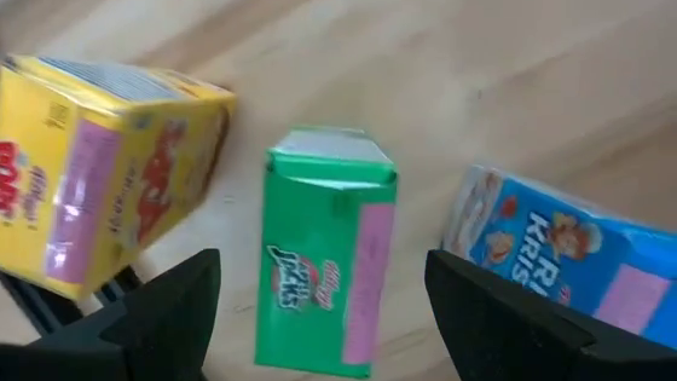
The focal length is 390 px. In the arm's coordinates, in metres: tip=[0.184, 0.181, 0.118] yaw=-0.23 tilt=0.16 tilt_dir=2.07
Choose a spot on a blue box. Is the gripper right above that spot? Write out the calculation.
Blue box: at (586, 257)
Spot straight below the gripper: (329, 262)
Error right in the image: about 0.081 m
Error up in the image: about -0.002 m
Image right, in the arm's axes = (cos(yaw), sin(yaw)) = (cos(-0.23), sin(-0.23)) = (0.974, -0.228)
Image up, in the arm's axes = (-sin(yaw), cos(yaw)) = (0.228, 0.974)
Move = error right * image right + error up * image up = 0.081 * (0.974, -0.228) + (-0.002) * (0.228, 0.974) = (0.078, -0.020) m
Target = tip + move = (0.184, 0.181) + (0.078, -0.020) = (0.262, 0.161) m
Distance to move = sqrt(0.078^2 + (-0.020)^2) = 0.081 m
Lined up (within 0.02 m)? 0.081 >= 0.02, so no
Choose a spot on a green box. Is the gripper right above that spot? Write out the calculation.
Green box: at (331, 173)
Spot straight below the gripper: (329, 262)
Error right in the image: about 0.000 m
Error up in the image: about 0.026 m
Image right, in the arm's axes = (cos(yaw), sin(yaw)) = (cos(-0.23), sin(-0.23)) = (0.974, -0.228)
Image up, in the arm's axes = (-sin(yaw), cos(yaw)) = (0.228, 0.974)
Move = error right * image right + error up * image up = 0.000 * (0.974, -0.228) + 0.026 * (0.228, 0.974) = (0.006, 0.025) m
Target = tip + move = (0.184, 0.181) + (0.006, 0.025) = (0.190, 0.206) m
Distance to move = sqrt(0.006^2 + 0.025^2) = 0.026 m
Lined up (within 0.02 m)? 0.026 >= 0.02, so no
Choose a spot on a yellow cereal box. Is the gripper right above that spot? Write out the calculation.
Yellow cereal box: at (109, 130)
Spot straight below the gripper: (329, 262)
Error right in the image: about -0.066 m
Error up in the image: about 0.038 m
Image right, in the arm's axes = (cos(yaw), sin(yaw)) = (cos(-0.23), sin(-0.23)) = (0.974, -0.228)
Image up, in the arm's axes = (-sin(yaw), cos(yaw)) = (0.228, 0.974)
Move = error right * image right + error up * image up = -0.066 * (0.974, -0.228) + 0.038 * (0.228, 0.974) = (-0.056, 0.052) m
Target = tip + move = (0.184, 0.181) + (-0.056, 0.052) = (0.128, 0.233) m
Distance to move = sqrt((-0.056)^2 + 0.052^2) = 0.076 m
Lined up (within 0.02 m)? 0.076 >= 0.02, so no
